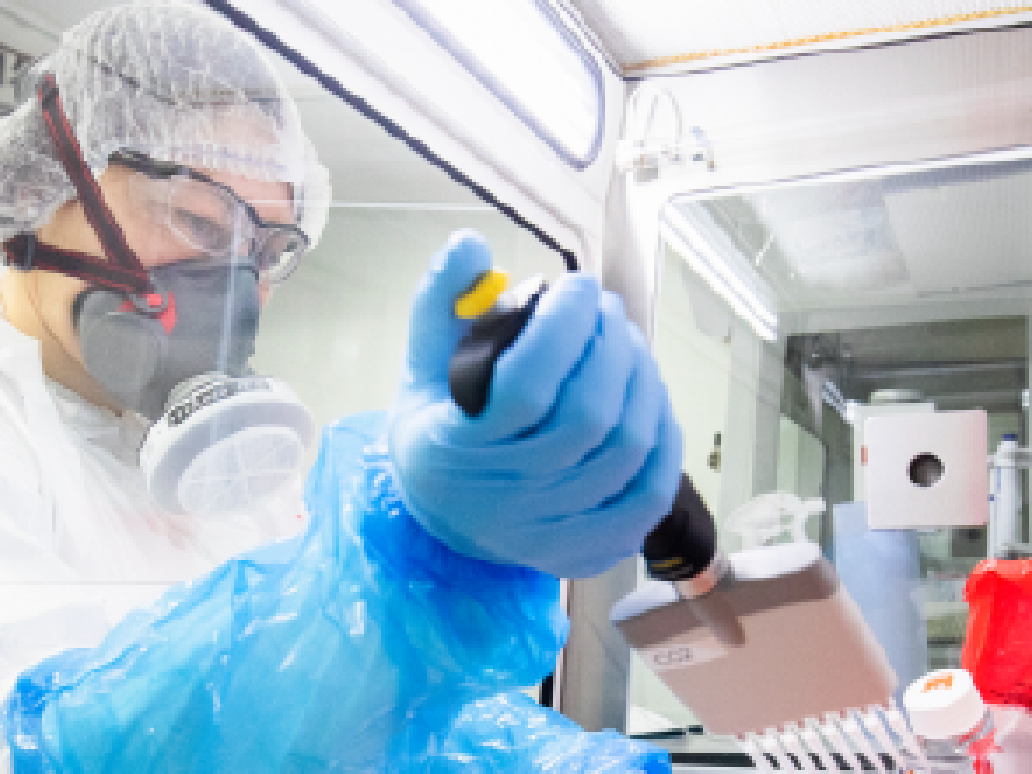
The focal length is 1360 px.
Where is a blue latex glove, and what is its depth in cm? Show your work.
Position in the image: (536, 429)
Opposite edges: (432, 267), (620, 558)
Size in pixels = √((620 − 432)² + (558 − 267)²) = 346 px
Actual size ≈ 14.0 cm
Depth = focal length × actual size ÷ size in pixels = 1360 × 14.0 ÷ 346 = 55.0 cm
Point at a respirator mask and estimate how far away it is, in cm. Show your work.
Position in the image: (183, 327)
Opposite edges: (47, 75), (253, 502)
Size in pixels = √((253 − 47)² + (502 − 75)²) = 474 px
Actual size ≈ 28.0 cm
Depth = focal length × actual size ÷ size in pixels = 1360 × 28.0 ÷ 474 = 80.3 cm
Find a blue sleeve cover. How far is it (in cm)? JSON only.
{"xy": [278, 695], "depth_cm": 63.5}
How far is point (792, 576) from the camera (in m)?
0.657
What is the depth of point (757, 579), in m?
0.657
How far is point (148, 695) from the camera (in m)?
0.631
